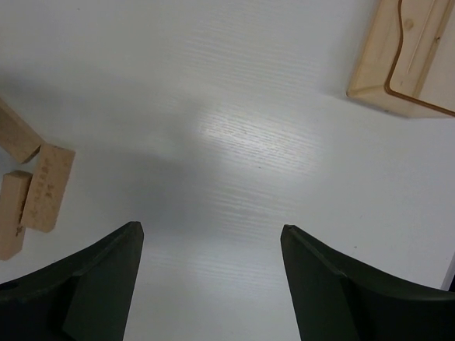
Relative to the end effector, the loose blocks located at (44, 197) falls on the left.
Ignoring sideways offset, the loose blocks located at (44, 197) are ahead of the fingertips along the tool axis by 8.3 cm.
